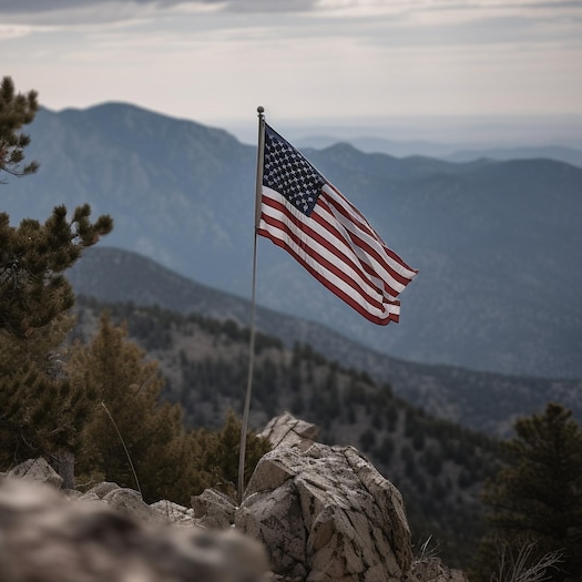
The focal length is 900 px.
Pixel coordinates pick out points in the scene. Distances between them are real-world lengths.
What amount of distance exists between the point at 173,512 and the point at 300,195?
5.81 metres

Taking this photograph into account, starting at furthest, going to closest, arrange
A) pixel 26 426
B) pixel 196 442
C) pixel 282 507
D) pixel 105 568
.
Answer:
1. pixel 196 442
2. pixel 26 426
3. pixel 282 507
4. pixel 105 568

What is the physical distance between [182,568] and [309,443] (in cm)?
1586

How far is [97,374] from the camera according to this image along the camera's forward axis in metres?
27.2

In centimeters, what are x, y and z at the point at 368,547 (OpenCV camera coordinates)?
(109, 358, 1264)

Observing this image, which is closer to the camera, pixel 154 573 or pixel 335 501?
pixel 154 573

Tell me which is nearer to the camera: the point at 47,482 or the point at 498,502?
the point at 47,482

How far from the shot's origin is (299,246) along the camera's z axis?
14554 mm

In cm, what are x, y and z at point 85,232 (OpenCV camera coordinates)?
(-334, -96, 1455)

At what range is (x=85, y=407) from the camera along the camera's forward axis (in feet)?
50.0

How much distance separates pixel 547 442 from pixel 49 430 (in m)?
20.9

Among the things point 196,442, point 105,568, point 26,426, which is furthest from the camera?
point 196,442

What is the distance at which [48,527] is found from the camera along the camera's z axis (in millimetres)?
3582

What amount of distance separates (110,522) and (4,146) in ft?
37.9

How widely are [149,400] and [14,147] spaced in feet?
48.2

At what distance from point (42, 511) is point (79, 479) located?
63.1ft

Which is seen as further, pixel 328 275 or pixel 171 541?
pixel 328 275

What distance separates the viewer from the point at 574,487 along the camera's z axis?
103ft

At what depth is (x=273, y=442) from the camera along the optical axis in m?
22.9

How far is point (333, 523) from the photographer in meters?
12.4

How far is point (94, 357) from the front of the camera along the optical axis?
27.7m

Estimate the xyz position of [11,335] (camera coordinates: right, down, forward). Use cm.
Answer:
(-486, 77, 1555)

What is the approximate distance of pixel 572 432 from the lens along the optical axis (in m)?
31.2
